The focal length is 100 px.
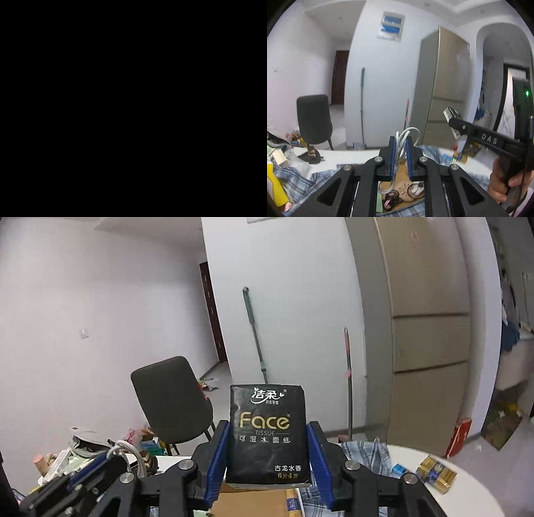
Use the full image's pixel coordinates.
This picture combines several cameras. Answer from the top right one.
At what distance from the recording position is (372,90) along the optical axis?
4.192 ft

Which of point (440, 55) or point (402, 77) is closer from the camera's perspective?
point (440, 55)

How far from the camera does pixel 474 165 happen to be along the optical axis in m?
0.38

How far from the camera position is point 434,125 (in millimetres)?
1093

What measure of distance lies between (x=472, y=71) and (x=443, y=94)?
790 millimetres

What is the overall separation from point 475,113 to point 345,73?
13.498 feet

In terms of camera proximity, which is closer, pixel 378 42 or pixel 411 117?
pixel 378 42

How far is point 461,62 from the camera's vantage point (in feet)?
3.10

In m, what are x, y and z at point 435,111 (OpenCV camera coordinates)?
(0.367, -0.009, 1.038)

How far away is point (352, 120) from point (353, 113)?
0.339 ft

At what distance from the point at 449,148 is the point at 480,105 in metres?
1.73

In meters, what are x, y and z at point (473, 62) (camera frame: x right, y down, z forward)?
(1.115, -0.769, 1.133)

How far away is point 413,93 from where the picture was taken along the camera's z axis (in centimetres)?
144.7

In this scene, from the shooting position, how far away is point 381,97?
4.388ft

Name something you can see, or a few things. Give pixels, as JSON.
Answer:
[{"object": "cardboard box", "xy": [400, 169]}]

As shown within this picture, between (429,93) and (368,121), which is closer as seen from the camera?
(429,93)

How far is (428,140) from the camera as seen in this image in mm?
1139

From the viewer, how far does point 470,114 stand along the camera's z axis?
52.85 inches
